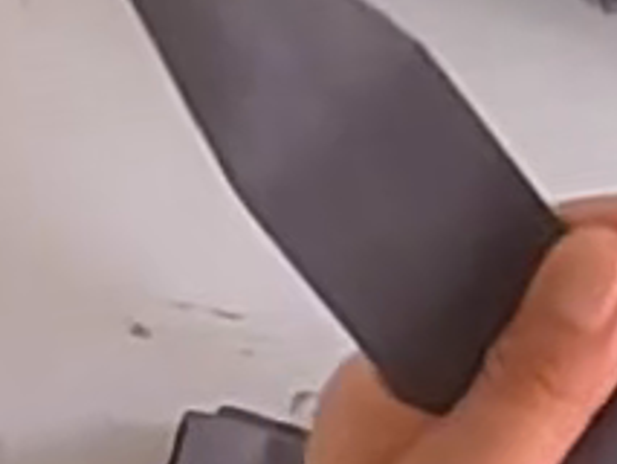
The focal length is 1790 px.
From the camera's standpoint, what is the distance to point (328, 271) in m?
0.334

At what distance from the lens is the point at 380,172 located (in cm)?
32.9

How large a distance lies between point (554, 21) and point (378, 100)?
0.309 meters

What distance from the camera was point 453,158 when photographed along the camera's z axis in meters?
0.331

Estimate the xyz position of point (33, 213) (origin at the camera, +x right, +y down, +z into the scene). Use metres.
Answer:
(-0.092, -0.006, 0.599)

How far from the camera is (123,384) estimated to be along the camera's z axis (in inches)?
22.73

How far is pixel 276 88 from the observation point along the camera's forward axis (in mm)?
327

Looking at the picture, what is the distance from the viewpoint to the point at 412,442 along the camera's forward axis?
334 millimetres

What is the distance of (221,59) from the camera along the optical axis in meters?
0.327

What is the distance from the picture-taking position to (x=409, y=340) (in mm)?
333

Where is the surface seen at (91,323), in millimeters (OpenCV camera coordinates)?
(-71, 30, 587)

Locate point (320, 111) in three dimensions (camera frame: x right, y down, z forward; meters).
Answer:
(0.002, -0.022, 0.327)

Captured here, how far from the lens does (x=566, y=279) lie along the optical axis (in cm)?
32.5
